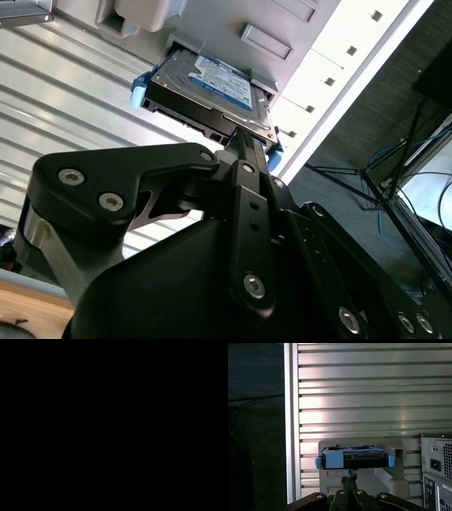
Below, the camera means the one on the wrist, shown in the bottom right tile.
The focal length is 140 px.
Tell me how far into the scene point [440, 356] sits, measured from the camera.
In this image, the depth of point [440, 356] is roughly 37.0 cm.

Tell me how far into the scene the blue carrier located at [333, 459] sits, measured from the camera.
In this image, the depth of the blue carrier located at [333, 459] is roughly 20.5 cm.

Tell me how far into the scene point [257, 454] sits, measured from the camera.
In this image, the depth of point [257, 454] is roughly 116.9 cm.

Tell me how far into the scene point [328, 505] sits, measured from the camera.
In this image, the depth of point [328, 505] is roughly 10.7 cm.

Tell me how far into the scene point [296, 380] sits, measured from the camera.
In this image, the depth of point [296, 380] is roughly 36.7 cm.

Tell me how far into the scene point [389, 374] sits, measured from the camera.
In this image, the depth of point [389, 374] is roughly 36.9 cm.

